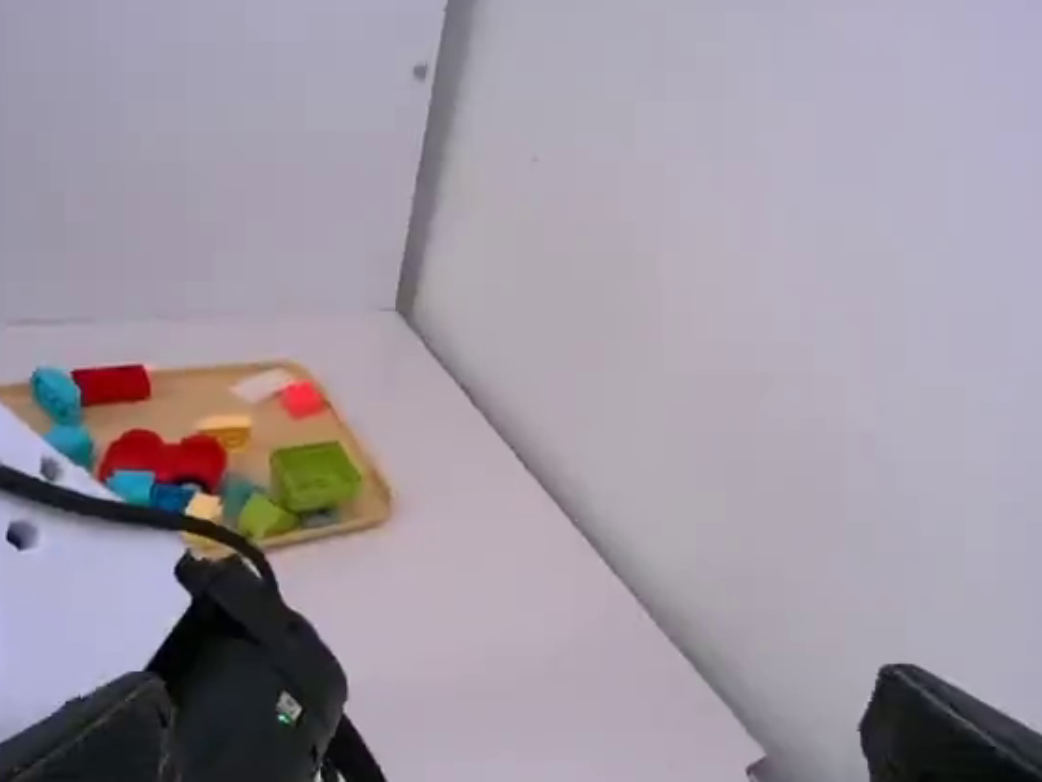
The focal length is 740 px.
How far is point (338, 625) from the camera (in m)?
0.565
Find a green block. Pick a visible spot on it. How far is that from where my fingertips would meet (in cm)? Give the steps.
Where the fingertips would meet: at (522, 709), depth ~ 9.5 cm
Green block: at (313, 477), depth ~ 63.4 cm
Forward = object depth - fingertip depth = 63.4 - 9.5 = 53.9 cm
Right of the fingertips ~ -17.6 cm
Down from the fingertips ~ -0.3 cm
Total distance = sqrt(forward**2 + right**2 + down**2) = sqrt(53.9**2 + (-17.6)**2 + (-0.3)**2) = 56.7 cm
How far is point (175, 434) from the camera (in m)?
0.688
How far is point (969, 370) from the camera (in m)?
0.438
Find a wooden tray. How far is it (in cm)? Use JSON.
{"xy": [188, 394], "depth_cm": 74.3}
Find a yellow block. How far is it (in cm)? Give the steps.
Position in the image: (229, 430)
Edges: (201, 432), (250, 432)
Size in the image = 250 - 201 = 49 px
Physical size ~ 4.2 cm
Depth = focal length * physical size / size in the image = 740 * 4.2 / 49 = 63.4 cm
